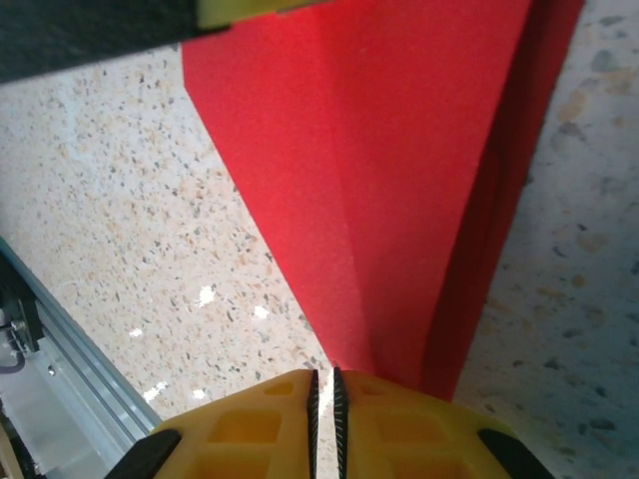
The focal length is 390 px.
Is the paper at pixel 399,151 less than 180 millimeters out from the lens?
yes
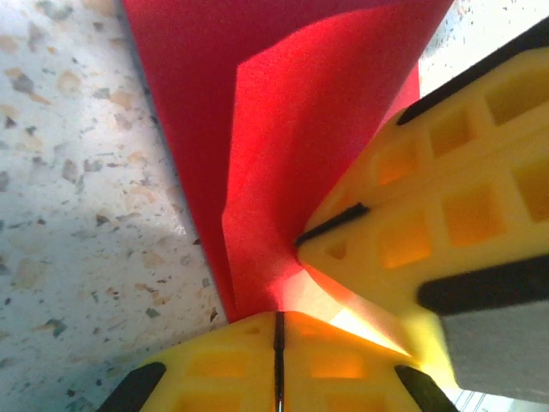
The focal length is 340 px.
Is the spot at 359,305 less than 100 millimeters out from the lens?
yes
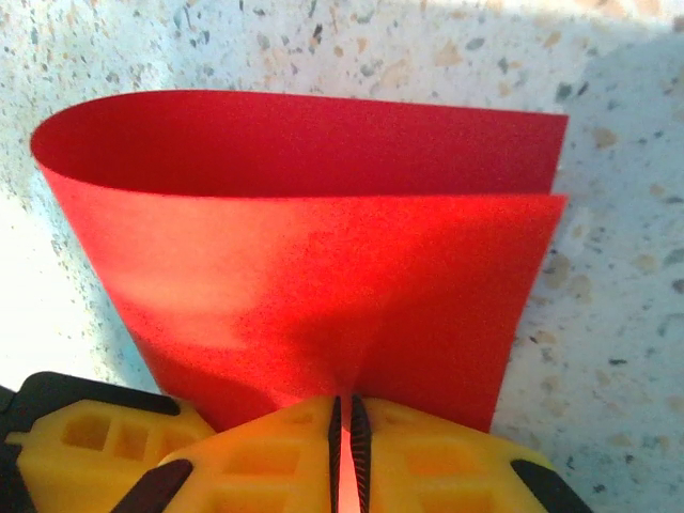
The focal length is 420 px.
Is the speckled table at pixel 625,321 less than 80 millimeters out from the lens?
yes
